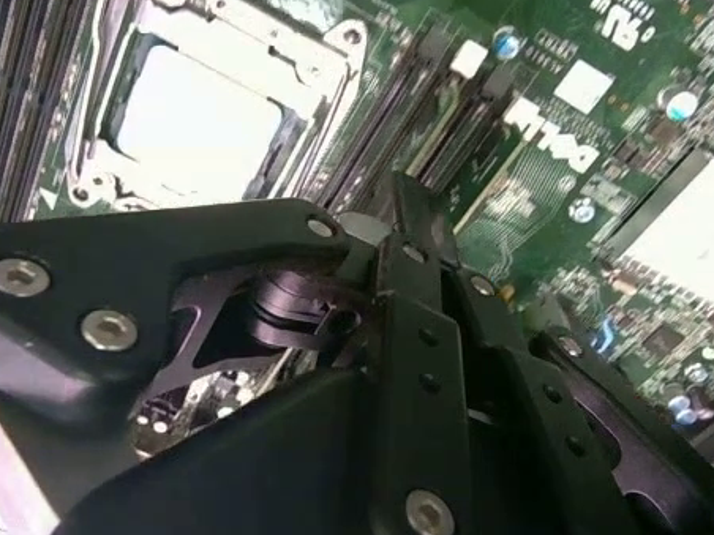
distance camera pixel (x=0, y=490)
~6.9 centimetres
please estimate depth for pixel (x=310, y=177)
~20.4 centimetres
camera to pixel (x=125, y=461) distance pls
~7.0 centimetres
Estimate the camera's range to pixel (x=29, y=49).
~18.8 centimetres
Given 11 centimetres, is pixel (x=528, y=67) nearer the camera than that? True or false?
false
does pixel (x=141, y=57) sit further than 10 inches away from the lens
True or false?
false
